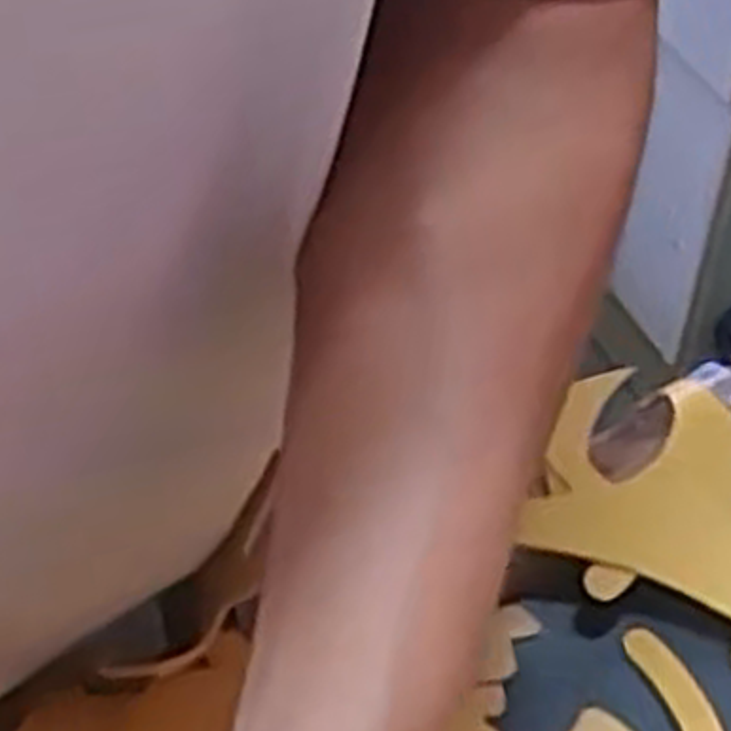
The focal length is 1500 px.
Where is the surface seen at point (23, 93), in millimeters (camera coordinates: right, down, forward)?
(-64, -51, 292)

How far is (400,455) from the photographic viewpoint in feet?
1.097

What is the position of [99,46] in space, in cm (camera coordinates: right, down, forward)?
(-5.1, -6.1, 29.5)

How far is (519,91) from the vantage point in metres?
0.346

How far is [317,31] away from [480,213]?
0.185 ft

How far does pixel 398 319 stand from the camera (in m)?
0.345

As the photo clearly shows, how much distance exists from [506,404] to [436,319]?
0.026m

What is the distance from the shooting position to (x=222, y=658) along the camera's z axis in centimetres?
50.1

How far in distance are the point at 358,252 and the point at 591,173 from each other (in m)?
0.058

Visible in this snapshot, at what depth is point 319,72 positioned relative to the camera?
1.099 ft

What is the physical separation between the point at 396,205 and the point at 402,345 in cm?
3.4

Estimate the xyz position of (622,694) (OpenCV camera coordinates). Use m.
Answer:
(0.089, 0.115, 0.521)

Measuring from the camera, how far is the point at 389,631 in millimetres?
323

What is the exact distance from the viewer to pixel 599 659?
1.739 feet

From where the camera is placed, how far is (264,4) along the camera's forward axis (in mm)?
310

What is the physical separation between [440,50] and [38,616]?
0.683 feet

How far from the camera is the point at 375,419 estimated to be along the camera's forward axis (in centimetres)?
34.2
